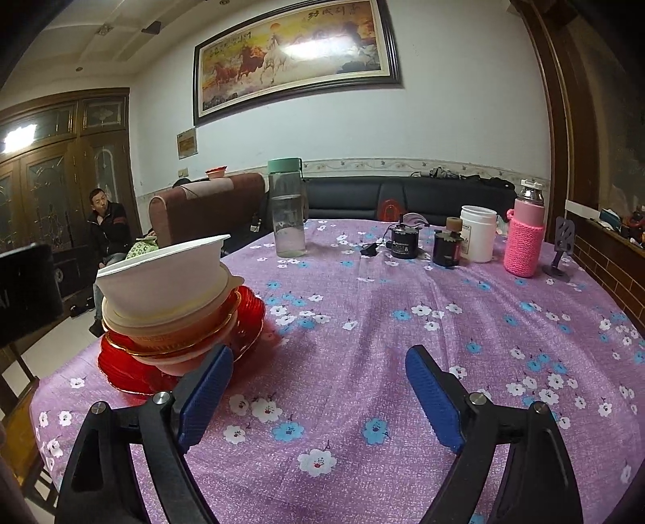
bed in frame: no
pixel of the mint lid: 285,165
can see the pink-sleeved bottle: yes
